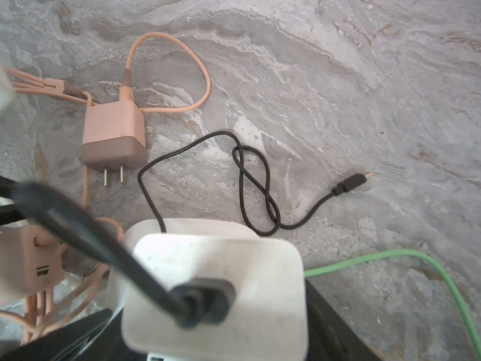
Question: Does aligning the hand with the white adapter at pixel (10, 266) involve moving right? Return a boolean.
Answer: False

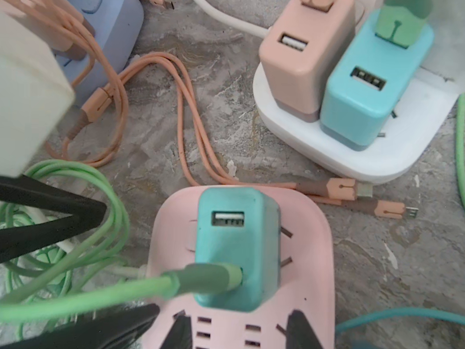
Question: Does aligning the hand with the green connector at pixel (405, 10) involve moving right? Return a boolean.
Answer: True

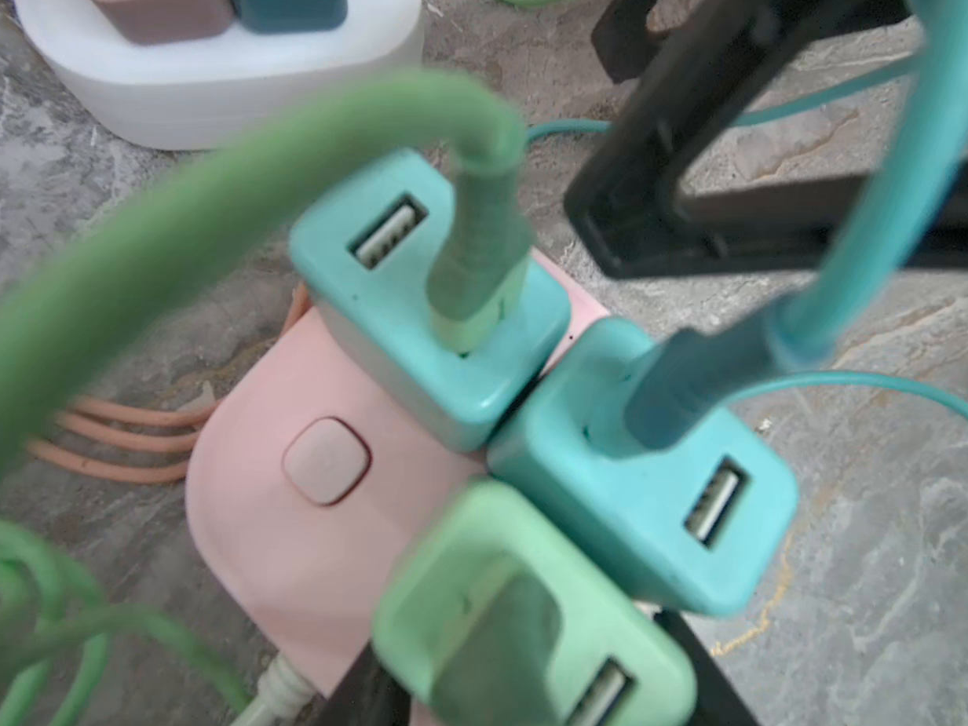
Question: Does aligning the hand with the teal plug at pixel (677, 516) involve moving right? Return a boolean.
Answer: True

